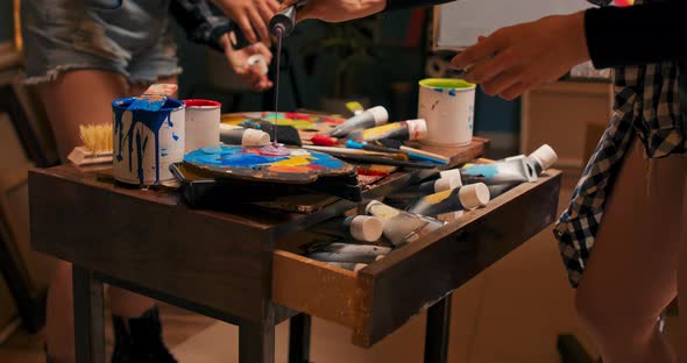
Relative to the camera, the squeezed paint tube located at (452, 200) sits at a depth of 196.8cm.
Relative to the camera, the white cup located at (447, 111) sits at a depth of 219.1cm.
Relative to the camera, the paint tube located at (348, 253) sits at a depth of 182.9cm.
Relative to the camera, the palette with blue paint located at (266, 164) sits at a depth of 184.6cm.
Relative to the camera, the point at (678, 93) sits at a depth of 174.4cm.
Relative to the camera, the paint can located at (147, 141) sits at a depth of 183.6cm.
